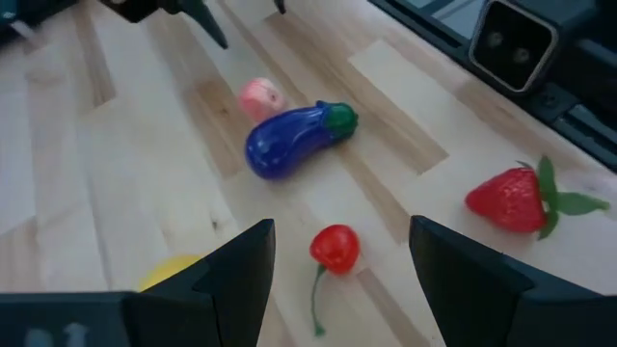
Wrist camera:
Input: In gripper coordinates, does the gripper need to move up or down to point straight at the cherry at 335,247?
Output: Down.
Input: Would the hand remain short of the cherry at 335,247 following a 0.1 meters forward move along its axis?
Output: No.
